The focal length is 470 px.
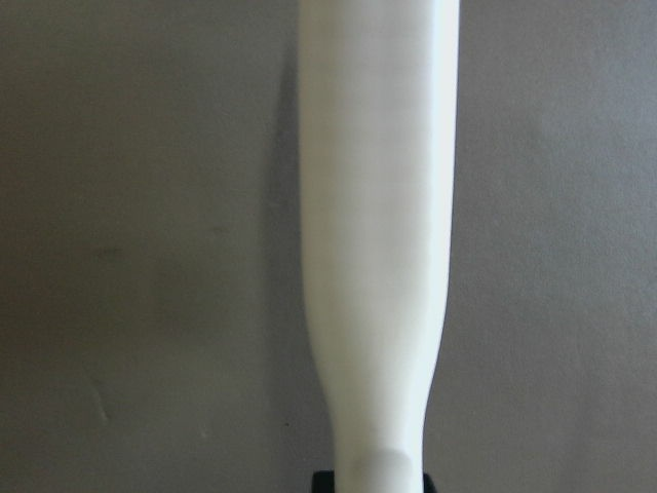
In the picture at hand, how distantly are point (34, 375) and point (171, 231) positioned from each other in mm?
87

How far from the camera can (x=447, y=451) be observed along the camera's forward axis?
0.718 feet

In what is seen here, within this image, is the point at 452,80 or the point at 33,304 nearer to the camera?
the point at 452,80

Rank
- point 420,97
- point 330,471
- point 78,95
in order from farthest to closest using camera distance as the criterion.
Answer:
point 78,95
point 330,471
point 420,97

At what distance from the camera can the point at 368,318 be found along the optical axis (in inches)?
4.37

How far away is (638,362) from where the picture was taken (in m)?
0.22

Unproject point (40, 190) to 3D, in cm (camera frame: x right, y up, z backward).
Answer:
(-12.5, 2.4, -20.5)

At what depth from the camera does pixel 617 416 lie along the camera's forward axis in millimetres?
222

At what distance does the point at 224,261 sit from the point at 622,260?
0.18m

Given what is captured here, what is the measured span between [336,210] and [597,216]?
16.2cm

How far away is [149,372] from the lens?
21.0 centimetres

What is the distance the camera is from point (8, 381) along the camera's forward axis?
0.21 meters

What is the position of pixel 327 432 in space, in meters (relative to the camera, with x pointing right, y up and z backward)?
(-0.001, -0.086, -0.216)

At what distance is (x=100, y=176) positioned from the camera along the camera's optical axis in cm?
20.7

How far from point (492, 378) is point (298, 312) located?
94 mm

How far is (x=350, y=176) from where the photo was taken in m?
0.11

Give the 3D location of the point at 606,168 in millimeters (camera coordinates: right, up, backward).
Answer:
(127, 35, -217)

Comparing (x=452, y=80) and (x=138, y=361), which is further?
(x=138, y=361)

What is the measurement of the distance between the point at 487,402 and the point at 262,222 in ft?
0.43

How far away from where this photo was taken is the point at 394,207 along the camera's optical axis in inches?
4.33

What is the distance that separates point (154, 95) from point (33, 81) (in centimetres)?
5.2

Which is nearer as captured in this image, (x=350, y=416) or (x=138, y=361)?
(x=350, y=416)

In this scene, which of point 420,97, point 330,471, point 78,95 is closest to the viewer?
point 420,97
